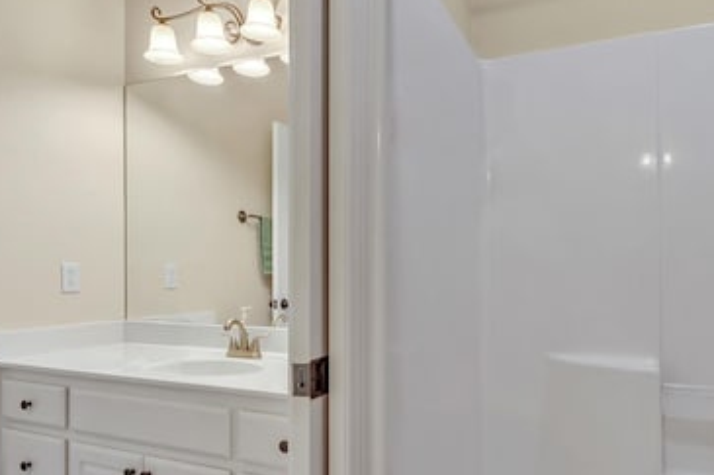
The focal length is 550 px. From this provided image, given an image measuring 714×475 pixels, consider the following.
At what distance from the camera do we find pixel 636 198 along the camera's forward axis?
5.02ft

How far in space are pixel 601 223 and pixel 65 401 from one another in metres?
1.77

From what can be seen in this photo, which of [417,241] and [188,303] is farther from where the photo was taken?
[188,303]

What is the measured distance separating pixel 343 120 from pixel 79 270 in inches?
70.8

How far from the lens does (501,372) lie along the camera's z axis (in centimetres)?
164

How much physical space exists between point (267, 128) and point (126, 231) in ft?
2.74

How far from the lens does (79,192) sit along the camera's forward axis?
2.32 metres

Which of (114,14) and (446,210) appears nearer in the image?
(446,210)

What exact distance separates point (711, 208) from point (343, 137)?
3.71 ft

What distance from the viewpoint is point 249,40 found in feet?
7.08

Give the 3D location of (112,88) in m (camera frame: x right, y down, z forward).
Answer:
(-1.04, -0.63, 2.49)

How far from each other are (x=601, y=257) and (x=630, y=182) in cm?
23

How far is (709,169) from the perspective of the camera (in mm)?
1460

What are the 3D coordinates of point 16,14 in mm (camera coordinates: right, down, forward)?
(-1234, -808, 2159)

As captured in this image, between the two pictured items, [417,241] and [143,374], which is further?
[143,374]

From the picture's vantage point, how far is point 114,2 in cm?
252

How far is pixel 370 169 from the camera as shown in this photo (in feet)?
3.13

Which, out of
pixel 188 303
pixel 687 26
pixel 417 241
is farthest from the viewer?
pixel 188 303

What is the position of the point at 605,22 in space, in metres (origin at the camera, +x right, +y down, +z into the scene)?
(0.77, -0.66, 1.69)

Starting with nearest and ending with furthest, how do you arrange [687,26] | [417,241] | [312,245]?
[312,245] → [417,241] → [687,26]

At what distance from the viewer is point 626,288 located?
152 cm

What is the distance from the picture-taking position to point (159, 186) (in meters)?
2.42

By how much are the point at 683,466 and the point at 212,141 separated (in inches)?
78.8
